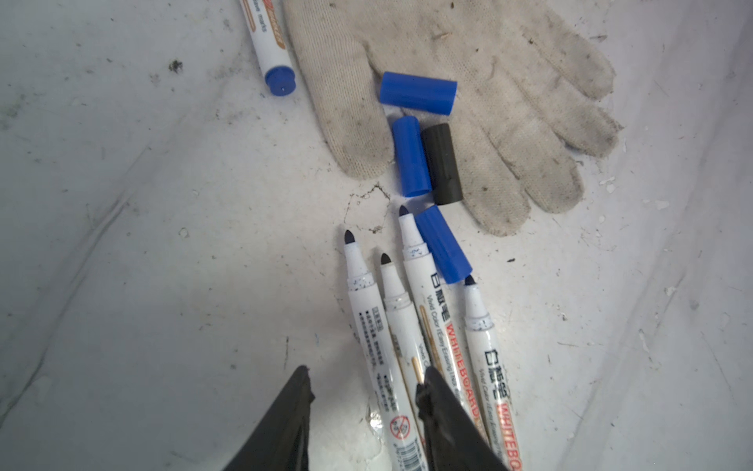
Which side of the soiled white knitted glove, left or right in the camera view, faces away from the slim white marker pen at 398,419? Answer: Right.
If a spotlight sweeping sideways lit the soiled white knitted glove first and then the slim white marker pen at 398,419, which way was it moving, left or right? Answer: Left.
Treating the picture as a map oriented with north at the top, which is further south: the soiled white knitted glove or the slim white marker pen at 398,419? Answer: The slim white marker pen.
